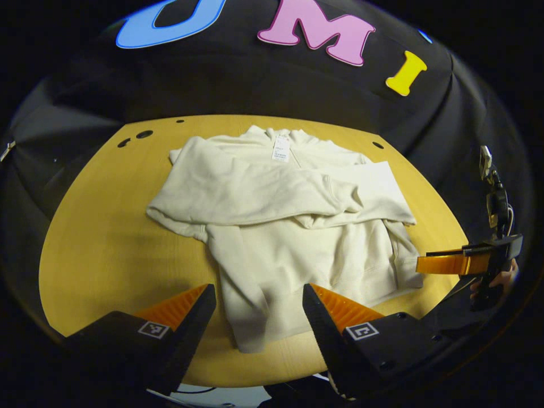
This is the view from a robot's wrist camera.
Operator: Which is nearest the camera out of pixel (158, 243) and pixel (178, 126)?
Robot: pixel (158, 243)
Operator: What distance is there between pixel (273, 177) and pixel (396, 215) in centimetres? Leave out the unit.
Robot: 25.5
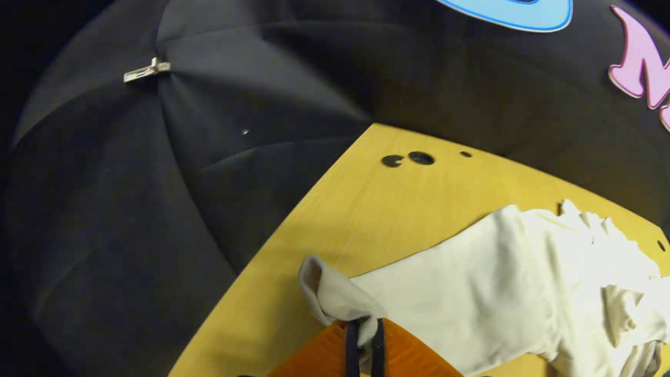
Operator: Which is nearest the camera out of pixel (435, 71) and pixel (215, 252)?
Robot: pixel (435, 71)
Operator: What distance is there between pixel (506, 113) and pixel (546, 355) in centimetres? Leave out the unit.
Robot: 47.8
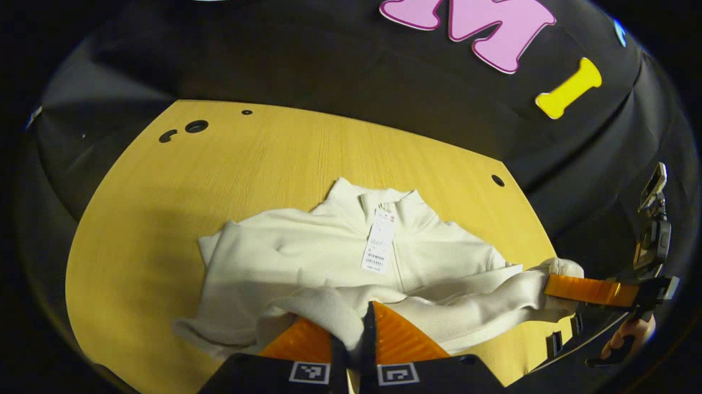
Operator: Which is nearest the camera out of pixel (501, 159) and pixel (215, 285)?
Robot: pixel (215, 285)
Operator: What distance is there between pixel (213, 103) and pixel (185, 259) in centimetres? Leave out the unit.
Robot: 46.6
